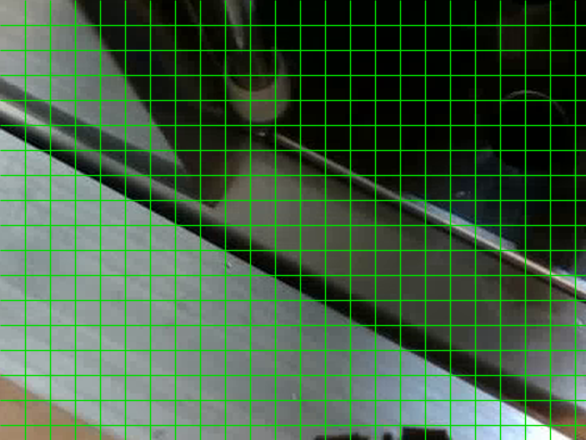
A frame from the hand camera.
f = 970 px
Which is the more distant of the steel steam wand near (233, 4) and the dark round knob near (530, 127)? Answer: The dark round knob.
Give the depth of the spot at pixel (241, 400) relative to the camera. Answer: 0.219 m.
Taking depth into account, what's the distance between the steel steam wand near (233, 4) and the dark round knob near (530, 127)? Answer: 0.093 m.
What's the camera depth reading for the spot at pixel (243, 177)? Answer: 0.228 m.
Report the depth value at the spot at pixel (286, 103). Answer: 0.205 m.
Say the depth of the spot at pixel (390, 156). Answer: 0.225 m.
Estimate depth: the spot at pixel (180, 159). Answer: 0.201 m.
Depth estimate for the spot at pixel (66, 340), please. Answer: 0.224 m.
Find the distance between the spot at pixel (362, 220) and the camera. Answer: 0.224 m.
